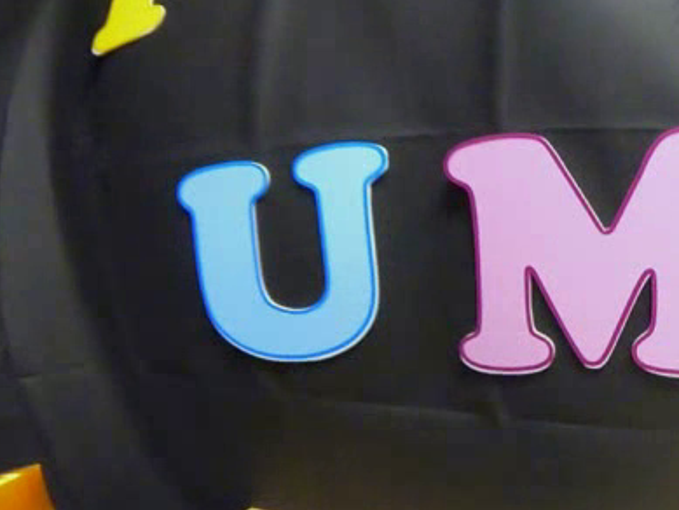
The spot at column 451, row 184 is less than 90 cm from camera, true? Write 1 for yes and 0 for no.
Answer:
1
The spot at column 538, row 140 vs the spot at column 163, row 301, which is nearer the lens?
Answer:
spot at column 538, row 140
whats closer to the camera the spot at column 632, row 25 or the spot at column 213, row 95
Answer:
spot at column 632, row 25
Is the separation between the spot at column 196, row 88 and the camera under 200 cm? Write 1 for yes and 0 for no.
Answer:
1
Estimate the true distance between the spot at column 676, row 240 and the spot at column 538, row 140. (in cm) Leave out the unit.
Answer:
19.5
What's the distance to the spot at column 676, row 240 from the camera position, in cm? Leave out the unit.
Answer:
50.2
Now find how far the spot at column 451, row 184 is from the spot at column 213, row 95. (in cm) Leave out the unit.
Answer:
40.5
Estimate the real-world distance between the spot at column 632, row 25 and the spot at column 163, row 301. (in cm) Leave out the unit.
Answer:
78.5
